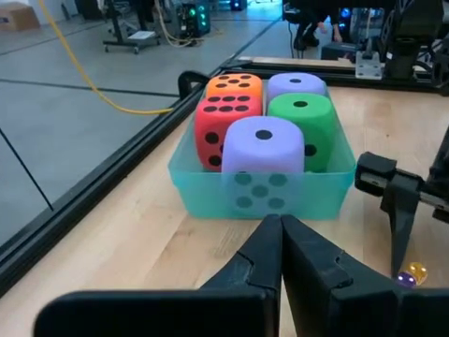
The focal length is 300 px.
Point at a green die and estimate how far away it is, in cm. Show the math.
Location: (303, 108)
Endpoints: (289, 93), (330, 154)
Size in the image = √((330 − 289)² + (154 − 93)²) = 73 px
Real size ≈ 9.2 cm
Depth = focal length × real size / size in the image = 300 × 9.2 / 73 = 37.8 cm
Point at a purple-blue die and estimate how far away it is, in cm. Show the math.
Location: (264, 143)
Endpoints: (257, 215), (267, 116)
Size in the image = √((267 − 257)² + (215 − 116)²) = 100 px
Real size ≈ 10.3 cm
Depth = focal length × real size / size in the image = 300 × 10.3 / 100 = 30.9 cm
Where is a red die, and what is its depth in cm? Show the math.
Location: (223, 109)
Endpoints: (198, 152), (241, 94)
Size in the image = √((241 − 198)² + (152 − 94)²) = 72 px
Real size ≈ 9.3 cm
Depth = focal length × real size / size in the image = 300 × 9.3 / 72 = 38.8 cm
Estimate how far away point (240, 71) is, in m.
0.663
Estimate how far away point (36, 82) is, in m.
3.152
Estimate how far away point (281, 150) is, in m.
0.278
